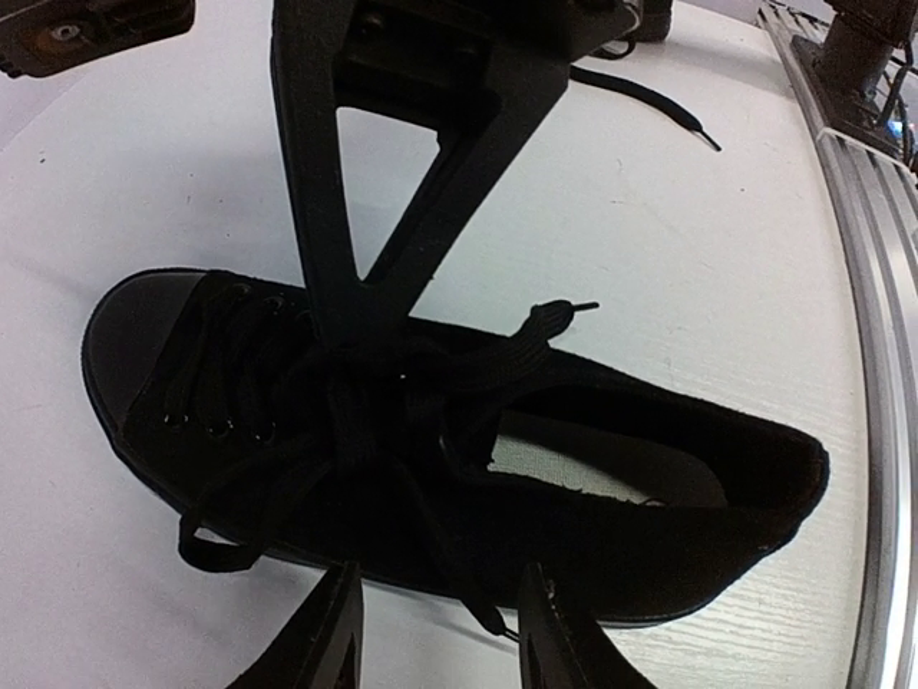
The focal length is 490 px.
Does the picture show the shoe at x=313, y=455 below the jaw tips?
No.

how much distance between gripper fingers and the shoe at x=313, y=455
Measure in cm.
I'd put it at 5.2 centimeters.

